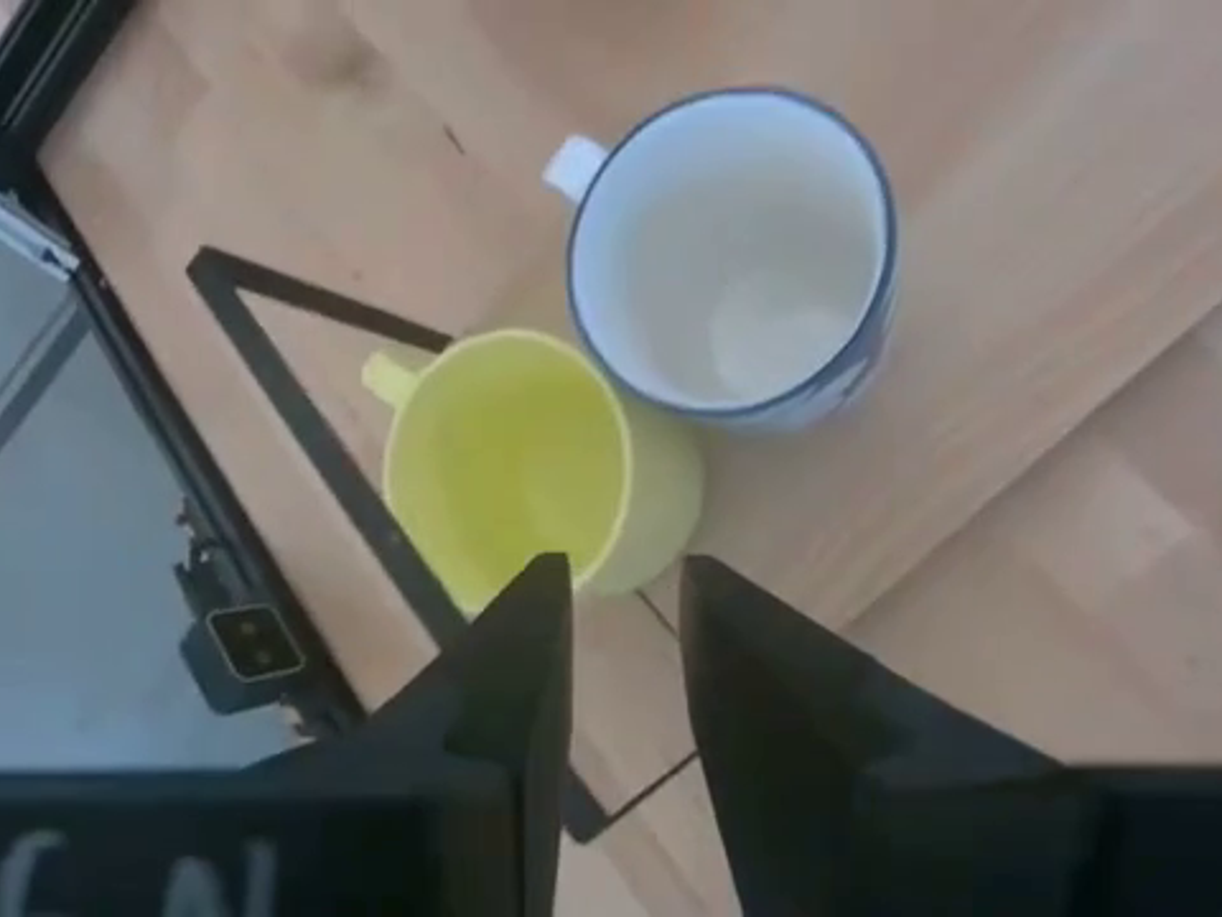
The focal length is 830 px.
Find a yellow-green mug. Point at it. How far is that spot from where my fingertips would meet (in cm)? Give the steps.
Where the fingertips would meet: pixel (644, 599), depth ≈ 10.9 cm
Yellow-green mug: pixel (507, 472), depth ≈ 28.7 cm
Forward = object depth - fingertip depth = 28.7 - 10.9 = 17.8 cm
Right of the fingertips ≈ -3.0 cm
Down from the fingertips ≈ -1.4 cm
Total distance = √(forward² + right² + down²) = √(17.8² + (-3.0)² + (-1.4)²) = 18.1 cm
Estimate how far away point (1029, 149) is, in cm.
27.9
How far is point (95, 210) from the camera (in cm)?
56.8
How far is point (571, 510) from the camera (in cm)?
30.1
